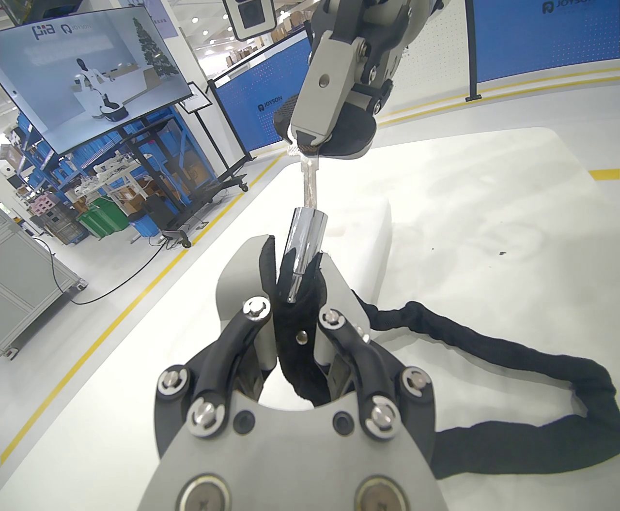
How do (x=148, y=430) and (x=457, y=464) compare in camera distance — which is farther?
(x=148, y=430)

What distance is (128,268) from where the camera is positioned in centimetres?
230.6

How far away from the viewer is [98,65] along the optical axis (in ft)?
5.383

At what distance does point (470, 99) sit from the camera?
7.162ft

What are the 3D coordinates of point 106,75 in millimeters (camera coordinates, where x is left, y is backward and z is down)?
(1518, -1689, -1469)

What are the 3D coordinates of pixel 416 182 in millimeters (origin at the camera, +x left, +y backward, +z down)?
(-209, -398, -135)

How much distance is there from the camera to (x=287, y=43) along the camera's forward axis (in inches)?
98.19

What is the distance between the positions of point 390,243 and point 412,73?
115.04 inches

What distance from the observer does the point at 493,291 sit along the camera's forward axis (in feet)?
0.708

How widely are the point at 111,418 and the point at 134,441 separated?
0.057 m

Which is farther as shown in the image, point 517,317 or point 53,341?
point 53,341

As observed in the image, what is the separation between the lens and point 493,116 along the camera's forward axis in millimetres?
1772

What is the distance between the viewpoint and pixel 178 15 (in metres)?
2.615

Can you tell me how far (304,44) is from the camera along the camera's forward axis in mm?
2436

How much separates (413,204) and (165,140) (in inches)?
121.22

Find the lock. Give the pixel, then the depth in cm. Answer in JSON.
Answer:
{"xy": [296, 334], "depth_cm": 10.9}

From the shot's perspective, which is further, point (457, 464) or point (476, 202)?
point (476, 202)

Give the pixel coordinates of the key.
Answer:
(308, 181)

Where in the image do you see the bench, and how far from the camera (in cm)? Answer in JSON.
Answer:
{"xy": [484, 218], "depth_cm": 28.6}

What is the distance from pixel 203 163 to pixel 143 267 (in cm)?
166.1
